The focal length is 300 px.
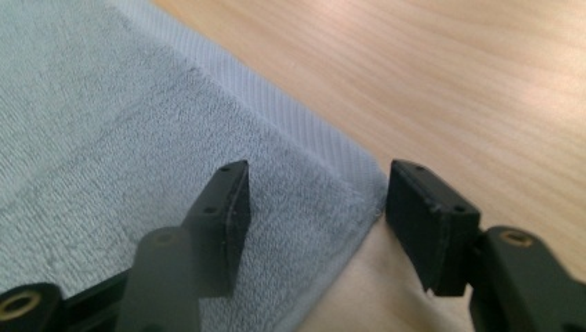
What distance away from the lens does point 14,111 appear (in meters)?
0.15

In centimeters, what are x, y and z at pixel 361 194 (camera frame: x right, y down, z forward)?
(2.3, 0.9, 9.9)

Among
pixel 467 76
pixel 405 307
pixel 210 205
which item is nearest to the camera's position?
pixel 210 205

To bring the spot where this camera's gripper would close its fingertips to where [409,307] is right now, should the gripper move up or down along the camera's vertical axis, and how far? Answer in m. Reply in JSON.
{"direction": "down", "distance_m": 0.043}

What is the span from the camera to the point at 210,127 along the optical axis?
130 mm

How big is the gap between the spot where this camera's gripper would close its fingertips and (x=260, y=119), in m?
0.04

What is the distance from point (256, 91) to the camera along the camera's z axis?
144mm

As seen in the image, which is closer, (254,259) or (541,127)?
(254,259)

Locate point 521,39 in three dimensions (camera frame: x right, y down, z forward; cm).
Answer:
(11.6, -6.4, 15.1)

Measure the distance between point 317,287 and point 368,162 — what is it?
0.04 meters

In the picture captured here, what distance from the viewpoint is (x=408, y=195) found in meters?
0.08

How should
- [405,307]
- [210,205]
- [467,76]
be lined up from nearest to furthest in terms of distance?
1. [210,205]
2. [405,307]
3. [467,76]

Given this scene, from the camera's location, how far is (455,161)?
0.12 meters

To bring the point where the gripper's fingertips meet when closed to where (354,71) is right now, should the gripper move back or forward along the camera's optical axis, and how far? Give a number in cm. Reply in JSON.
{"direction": "forward", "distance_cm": 3.6}

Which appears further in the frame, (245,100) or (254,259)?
(245,100)

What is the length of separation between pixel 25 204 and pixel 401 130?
15.6 centimetres

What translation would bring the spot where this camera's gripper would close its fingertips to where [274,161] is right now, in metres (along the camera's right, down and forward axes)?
(-0.016, -0.008, 0.002)

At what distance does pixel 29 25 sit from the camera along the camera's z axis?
18.6cm

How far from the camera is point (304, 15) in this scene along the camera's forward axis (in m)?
0.17

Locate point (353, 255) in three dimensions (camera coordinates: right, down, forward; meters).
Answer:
(0.019, 0.028, 0.093)

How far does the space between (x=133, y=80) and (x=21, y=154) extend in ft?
0.19

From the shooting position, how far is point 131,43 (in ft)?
0.57

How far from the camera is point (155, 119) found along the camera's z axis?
0.14 metres

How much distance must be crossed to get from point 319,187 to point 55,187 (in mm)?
106

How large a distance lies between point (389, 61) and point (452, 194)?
0.319 ft
